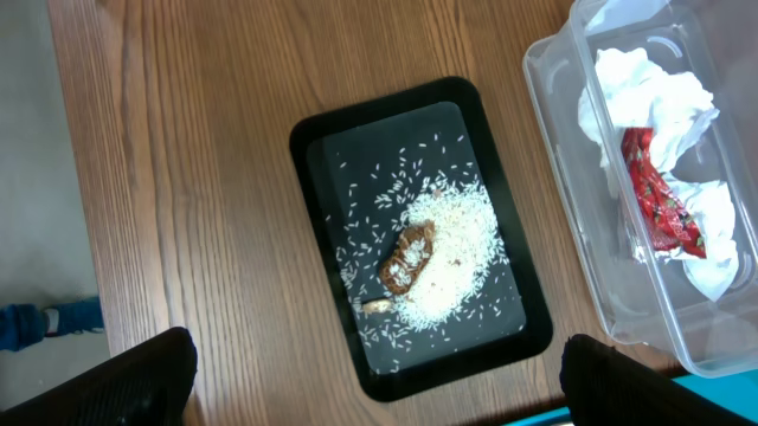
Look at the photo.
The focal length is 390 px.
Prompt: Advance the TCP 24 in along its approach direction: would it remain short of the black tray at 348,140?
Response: nope

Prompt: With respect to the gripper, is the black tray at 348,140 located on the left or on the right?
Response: left

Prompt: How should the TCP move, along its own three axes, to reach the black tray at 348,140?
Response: 1.3 in left, 1.3 in down and 12.5 in forward

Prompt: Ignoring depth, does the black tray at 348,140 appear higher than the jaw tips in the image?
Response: yep

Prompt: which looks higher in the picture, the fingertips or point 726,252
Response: point 726,252

